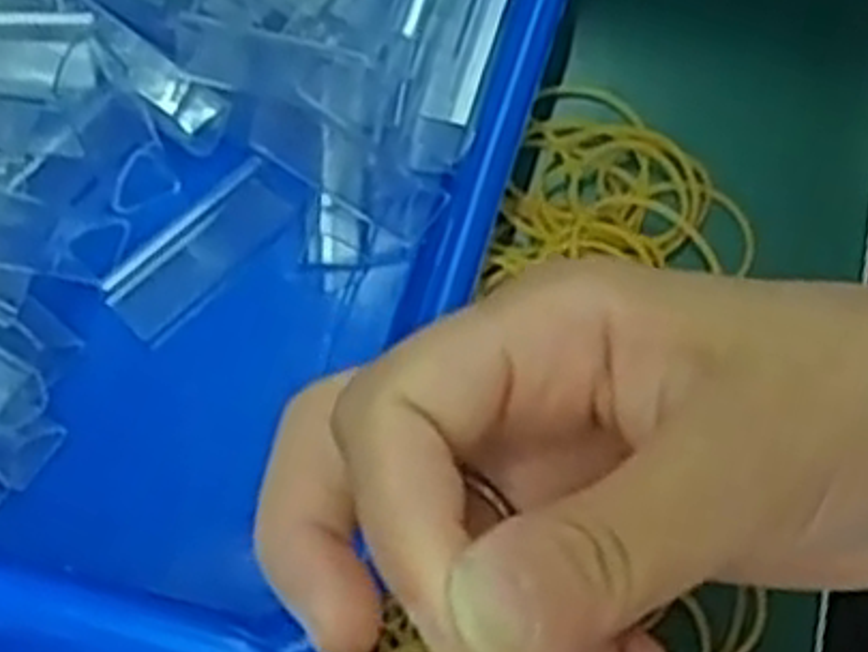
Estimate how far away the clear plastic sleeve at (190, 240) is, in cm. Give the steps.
Endpoints: (118, 318), (283, 177)
Actual size ≈ 5.7 cm
Apparent size = sqrt((283 - 118)^2 + (318 - 177)^2) = 217 px
Focal length ≈ 1350 px
Depth = focal length * actual size / apparent size = 1350 * 5.7 / 217 = 35.5 cm
